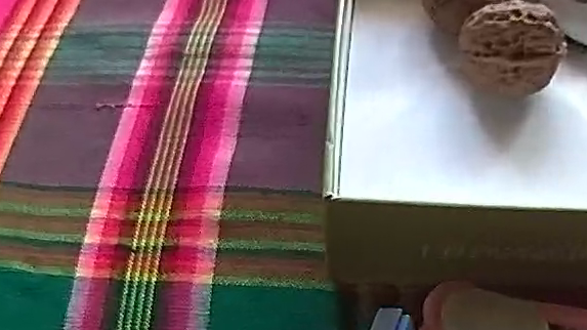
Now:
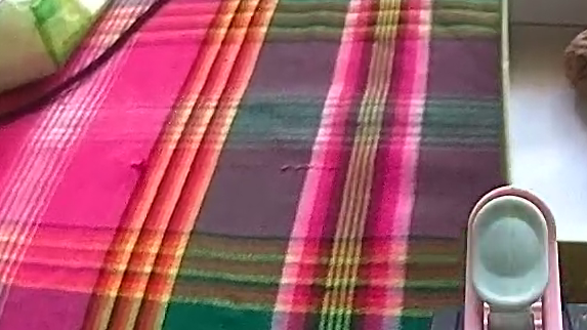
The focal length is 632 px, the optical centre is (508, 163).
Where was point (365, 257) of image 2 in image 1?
[176, 213]
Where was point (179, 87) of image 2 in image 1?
[4, 17]
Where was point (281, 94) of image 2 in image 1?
[107, 23]
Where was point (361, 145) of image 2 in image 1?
[184, 79]
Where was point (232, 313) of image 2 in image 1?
[31, 278]
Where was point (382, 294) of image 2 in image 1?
[192, 257]
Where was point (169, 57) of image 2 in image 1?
out of view
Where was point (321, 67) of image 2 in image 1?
out of view
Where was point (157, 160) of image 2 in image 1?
out of view
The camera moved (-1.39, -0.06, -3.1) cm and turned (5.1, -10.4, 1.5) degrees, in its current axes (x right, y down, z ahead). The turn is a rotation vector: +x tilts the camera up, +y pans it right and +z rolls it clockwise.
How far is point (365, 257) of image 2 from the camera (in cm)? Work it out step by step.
In image 1: (176, 213)
Lens distortion: too large to triangulate
Depth ≈ 19.2 cm
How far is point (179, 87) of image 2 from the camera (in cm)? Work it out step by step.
In image 1: (4, 17)
Lens distortion: too large to triangulate
Depth ≈ 24.1 cm
